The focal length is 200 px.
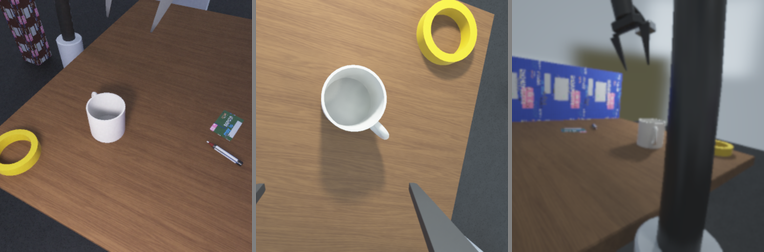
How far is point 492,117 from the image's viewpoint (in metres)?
1.560

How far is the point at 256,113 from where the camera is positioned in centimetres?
29.3

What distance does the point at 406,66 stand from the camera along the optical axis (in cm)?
36.0

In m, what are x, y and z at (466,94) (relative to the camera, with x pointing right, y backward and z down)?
(0.160, -0.399, -0.059)

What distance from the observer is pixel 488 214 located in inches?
63.20

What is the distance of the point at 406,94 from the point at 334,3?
187 millimetres

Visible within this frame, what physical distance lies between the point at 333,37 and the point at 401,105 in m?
0.159

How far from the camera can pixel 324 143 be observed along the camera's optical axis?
0.326 metres

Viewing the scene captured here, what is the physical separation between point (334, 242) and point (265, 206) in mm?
130

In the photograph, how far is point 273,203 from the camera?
0.308 meters

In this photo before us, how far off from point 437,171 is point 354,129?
207 mm

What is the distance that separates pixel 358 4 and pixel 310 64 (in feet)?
0.417

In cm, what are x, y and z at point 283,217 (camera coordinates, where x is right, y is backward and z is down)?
(-15.9, -31.3, 14.6)

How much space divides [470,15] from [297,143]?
0.363m

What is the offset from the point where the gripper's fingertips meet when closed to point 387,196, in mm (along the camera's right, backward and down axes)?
(33, -260, 95)

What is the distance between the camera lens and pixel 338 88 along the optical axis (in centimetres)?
32.3

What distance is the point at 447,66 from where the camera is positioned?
384 mm

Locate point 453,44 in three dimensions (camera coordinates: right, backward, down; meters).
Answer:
(0.130, -0.384, -0.150)

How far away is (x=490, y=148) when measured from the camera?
61.87 inches
